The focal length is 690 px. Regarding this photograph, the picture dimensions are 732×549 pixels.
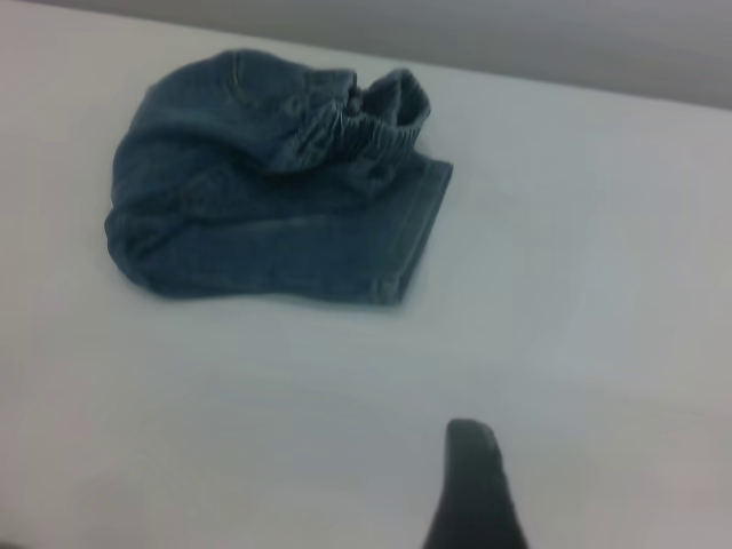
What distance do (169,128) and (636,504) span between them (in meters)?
0.456

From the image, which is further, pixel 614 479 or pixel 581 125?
pixel 581 125

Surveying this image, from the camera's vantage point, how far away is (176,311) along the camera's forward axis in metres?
0.536

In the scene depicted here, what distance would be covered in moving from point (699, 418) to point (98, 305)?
17.64 inches

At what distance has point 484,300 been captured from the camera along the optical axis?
55.3 centimetres

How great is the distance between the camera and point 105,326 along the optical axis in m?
0.526

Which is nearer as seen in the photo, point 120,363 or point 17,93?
point 120,363

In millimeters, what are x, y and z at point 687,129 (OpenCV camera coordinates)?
(324, -149, 694)

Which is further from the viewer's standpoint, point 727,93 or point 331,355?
point 727,93

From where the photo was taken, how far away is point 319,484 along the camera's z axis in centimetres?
45.1

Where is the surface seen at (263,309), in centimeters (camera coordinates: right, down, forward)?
(-7.5, 2.2, 53.9)

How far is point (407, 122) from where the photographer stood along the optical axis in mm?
611

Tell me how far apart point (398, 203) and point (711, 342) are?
270 mm

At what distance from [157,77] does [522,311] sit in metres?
0.456

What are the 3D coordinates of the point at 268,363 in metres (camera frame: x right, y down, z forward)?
(-0.067, 0.060, 0.508)

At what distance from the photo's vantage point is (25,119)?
2.249 ft

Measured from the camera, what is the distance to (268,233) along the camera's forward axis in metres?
0.570

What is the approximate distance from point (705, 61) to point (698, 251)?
0.931 feet

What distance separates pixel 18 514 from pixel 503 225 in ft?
1.393

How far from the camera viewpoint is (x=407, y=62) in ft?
2.546

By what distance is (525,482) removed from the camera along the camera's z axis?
460mm
